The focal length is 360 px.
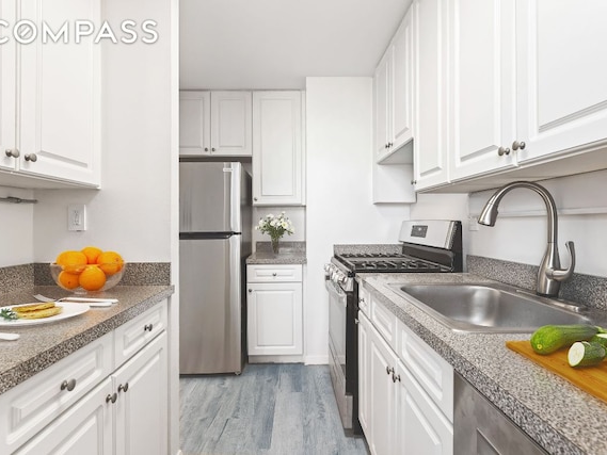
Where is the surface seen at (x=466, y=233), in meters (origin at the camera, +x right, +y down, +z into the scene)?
(0.94, 0.04, 2.08)

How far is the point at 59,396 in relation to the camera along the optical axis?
2.93ft

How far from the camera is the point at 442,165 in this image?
162 cm

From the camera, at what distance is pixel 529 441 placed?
22.1 inches

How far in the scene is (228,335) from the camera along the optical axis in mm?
2850

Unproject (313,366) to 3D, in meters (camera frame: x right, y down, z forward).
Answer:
(0.08, 1.17, 3.05)

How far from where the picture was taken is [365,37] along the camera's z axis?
97.4 inches

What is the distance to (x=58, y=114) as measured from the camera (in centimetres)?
138

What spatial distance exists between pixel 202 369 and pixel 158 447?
52.1 inches

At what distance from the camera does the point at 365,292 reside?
1.86 meters

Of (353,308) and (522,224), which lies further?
(353,308)

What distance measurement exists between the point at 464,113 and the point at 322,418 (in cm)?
187

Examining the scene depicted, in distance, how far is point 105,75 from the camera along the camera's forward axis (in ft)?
5.46

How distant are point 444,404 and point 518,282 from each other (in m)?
0.91

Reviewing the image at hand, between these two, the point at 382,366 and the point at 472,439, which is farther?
the point at 382,366

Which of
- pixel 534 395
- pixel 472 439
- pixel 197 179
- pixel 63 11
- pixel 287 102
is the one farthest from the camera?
pixel 287 102

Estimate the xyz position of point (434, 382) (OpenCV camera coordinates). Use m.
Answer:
(0.35, 0.41, 0.96)

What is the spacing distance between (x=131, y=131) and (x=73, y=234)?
21.2 inches

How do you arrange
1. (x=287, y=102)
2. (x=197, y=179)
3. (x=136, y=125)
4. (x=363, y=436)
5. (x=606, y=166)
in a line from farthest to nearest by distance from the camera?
(x=287, y=102) → (x=197, y=179) → (x=363, y=436) → (x=136, y=125) → (x=606, y=166)

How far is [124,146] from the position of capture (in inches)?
65.8

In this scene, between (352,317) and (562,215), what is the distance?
1144 mm

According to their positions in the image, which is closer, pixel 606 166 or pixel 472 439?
pixel 472 439

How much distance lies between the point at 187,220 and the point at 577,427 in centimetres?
266
